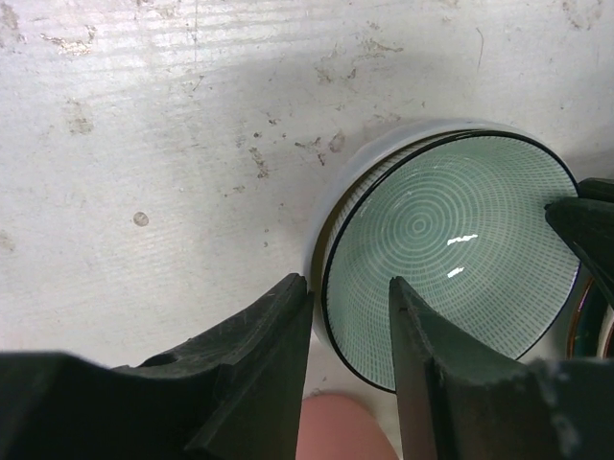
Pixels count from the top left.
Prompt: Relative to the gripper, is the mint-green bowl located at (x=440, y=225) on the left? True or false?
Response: false

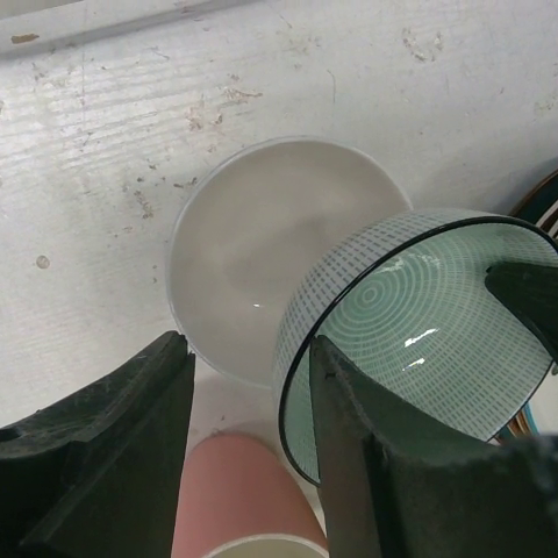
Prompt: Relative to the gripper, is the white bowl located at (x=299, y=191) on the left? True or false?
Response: false

